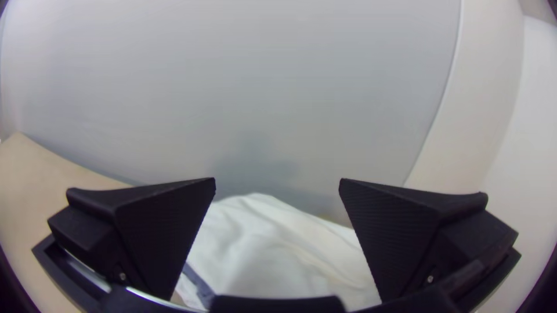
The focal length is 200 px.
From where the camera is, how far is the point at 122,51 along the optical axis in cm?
27.5

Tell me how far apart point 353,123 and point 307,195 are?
208 millimetres

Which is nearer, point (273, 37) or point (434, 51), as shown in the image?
point (273, 37)

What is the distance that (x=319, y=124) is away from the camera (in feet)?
1.314

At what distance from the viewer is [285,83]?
1.169 ft

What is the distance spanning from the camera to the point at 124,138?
1.132ft

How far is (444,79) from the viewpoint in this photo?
1.304 feet

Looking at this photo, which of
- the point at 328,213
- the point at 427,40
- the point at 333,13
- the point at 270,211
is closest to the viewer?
the point at 270,211

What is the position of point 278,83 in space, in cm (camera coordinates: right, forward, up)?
(-0.2, 35.4, 9.0)

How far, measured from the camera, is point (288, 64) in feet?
1.122

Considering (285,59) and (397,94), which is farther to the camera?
(397,94)

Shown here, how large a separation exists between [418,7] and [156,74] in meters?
0.581

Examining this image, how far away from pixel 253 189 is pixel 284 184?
72 mm

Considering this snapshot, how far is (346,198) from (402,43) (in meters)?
0.414

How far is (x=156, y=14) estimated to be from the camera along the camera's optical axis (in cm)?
26.2

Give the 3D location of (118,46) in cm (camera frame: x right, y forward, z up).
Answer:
(-31.8, 26.8, 17.2)

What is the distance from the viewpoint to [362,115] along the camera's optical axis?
1.337 ft

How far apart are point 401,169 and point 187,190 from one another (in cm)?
59.3

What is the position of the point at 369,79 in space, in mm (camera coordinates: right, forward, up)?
(188, 374, 111)

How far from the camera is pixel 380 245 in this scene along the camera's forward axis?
63mm

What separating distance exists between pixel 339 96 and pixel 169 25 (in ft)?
1.157

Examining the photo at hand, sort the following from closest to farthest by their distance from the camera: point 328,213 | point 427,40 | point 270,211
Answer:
point 270,211
point 427,40
point 328,213
